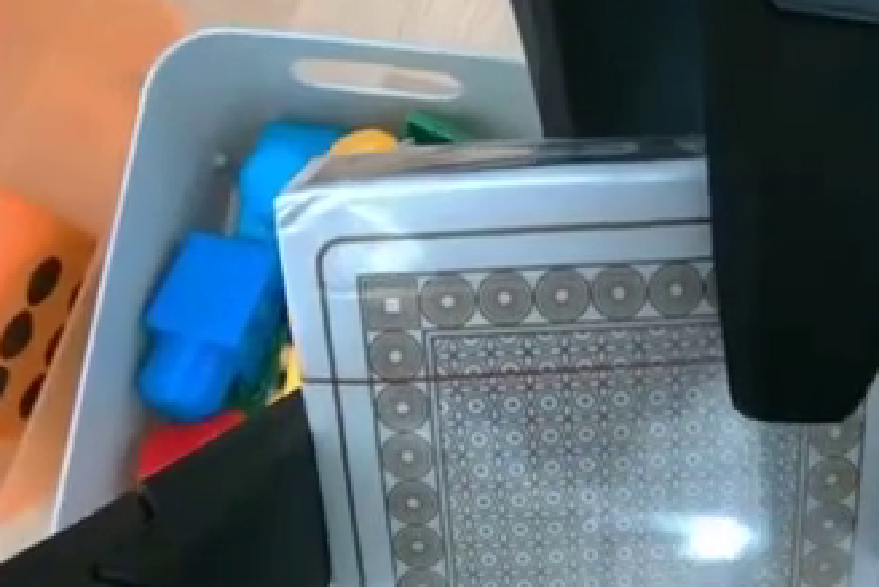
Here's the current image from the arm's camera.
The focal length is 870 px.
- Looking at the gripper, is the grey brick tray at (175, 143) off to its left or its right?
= left
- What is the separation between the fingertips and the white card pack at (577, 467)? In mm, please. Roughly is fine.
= 20
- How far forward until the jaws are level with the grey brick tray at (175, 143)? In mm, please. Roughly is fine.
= 189
